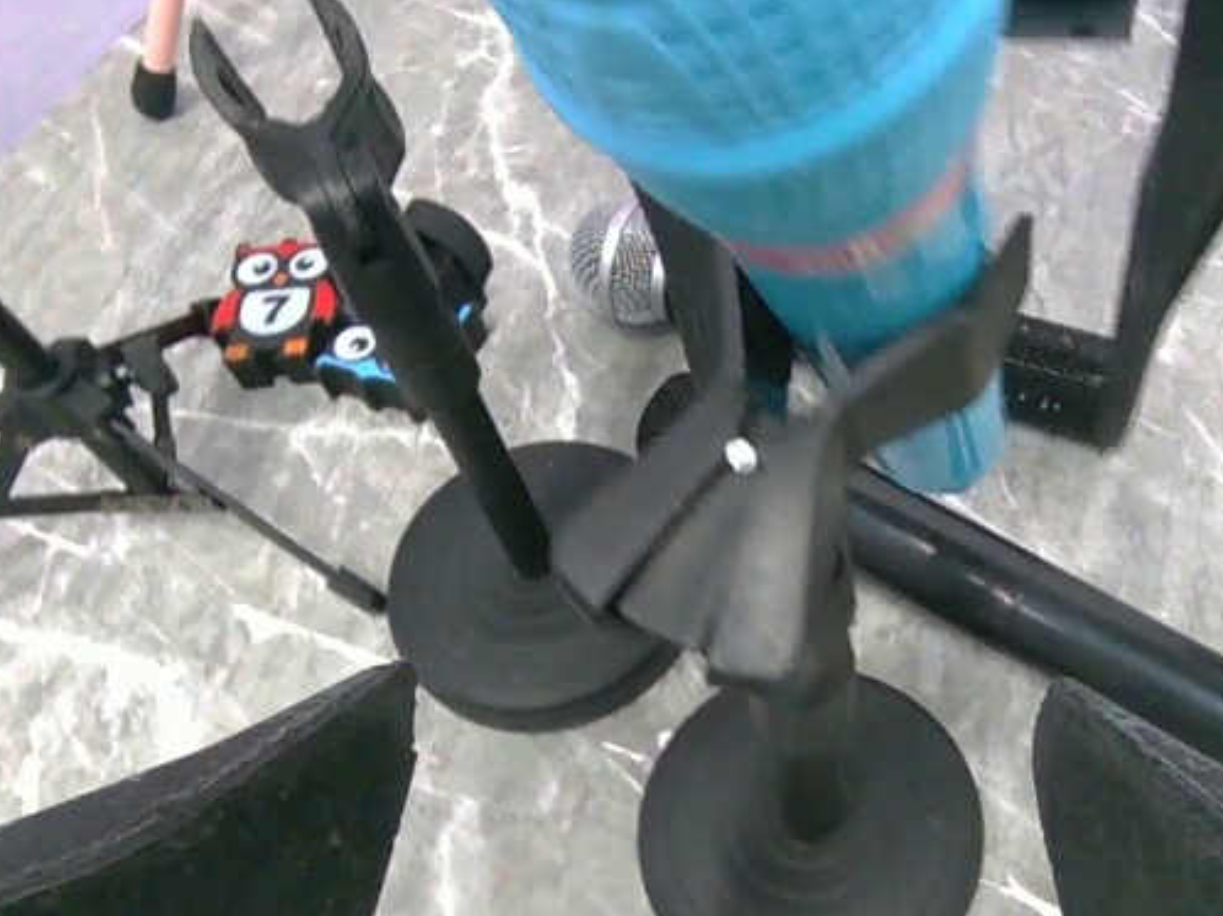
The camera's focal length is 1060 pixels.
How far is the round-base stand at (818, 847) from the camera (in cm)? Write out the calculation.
Actual span ≈ 10.6 cm
Opposite edges: (643, 864), (983, 832)
Apparent span = √((983 − 643)² + (864 − 832)²) = 342 px
Depth = focal length × actual span ÷ apparent span = 1060 × 10.6 ÷ 342 = 32.9 cm
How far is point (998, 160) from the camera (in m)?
0.488
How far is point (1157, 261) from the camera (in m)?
0.194
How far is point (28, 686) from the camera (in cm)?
38.8
